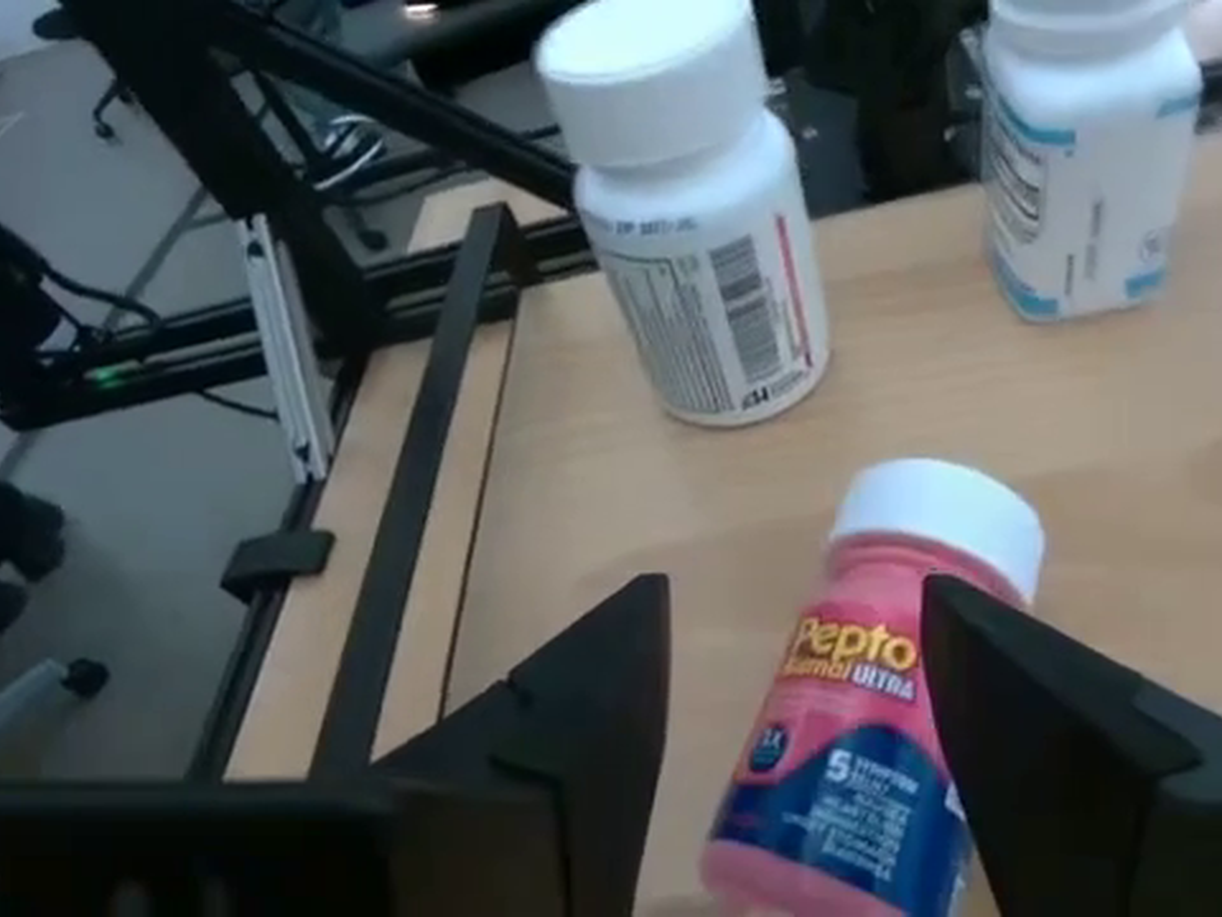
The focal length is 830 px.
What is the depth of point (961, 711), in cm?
9.2
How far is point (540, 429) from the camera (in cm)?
23.3
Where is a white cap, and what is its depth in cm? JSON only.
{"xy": [650, 72], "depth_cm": 16.1}
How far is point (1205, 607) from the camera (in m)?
0.160
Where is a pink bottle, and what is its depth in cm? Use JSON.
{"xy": [838, 831], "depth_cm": 9.3}
